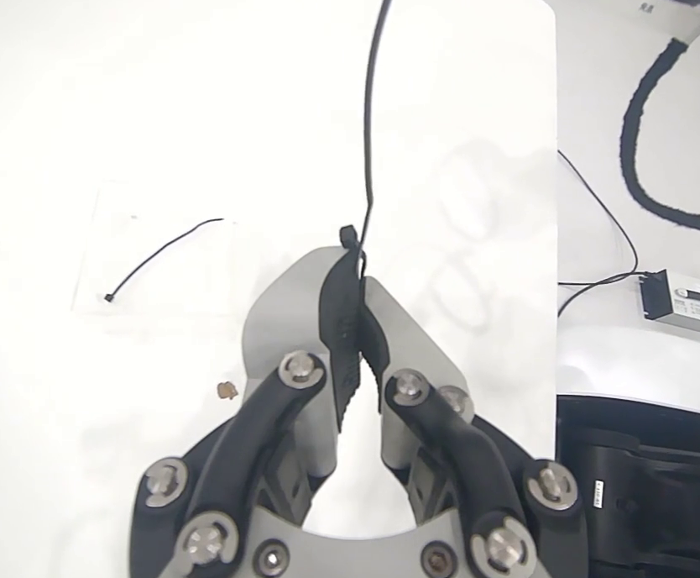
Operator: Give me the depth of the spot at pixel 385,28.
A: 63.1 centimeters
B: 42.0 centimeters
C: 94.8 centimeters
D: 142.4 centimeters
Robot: B: 42.0 centimeters
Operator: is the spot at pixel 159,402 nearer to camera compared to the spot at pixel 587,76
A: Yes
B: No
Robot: A: Yes
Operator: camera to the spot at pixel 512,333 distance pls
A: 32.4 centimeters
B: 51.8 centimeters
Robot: A: 32.4 centimeters
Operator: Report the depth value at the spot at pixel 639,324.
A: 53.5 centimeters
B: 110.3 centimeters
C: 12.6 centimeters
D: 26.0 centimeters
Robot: B: 110.3 centimeters
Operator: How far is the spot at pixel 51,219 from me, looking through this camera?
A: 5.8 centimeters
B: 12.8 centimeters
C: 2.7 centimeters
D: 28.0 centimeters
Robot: D: 28.0 centimeters
